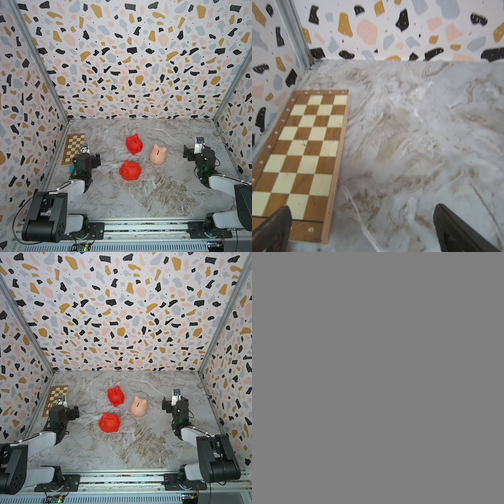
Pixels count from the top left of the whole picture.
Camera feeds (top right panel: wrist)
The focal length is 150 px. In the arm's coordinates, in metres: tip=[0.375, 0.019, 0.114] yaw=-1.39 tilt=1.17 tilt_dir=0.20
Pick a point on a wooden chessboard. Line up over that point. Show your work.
Wooden chessboard: pixel (301, 156)
Going straight down, the gripper lands at: (369, 235)
Gap right in the picture ≈ -0.095 m
Gap up in the picture ≈ 0.088 m
Picture right, in the arm's axes = (cos(yaw), sin(yaw)) = (cos(-1.39), sin(-1.39)) = (0.180, -0.984)
Picture up, in the arm's axes = (-sin(yaw), cos(yaw)) = (0.984, 0.180)
Move = gap right * picture right + gap up * picture up = -0.095 * (0.180, -0.984) + 0.088 * (0.984, 0.180) = (0.069, 0.109) m
Goal = tip + move = (0.375, 0.019) + (0.069, 0.109) = (0.444, 0.128) m
Distance to move = sqrt(0.069^2 + 0.109^2) = 0.129 m
Lined up before the move (within 0.02 m)? 0.129 >= 0.02, so no
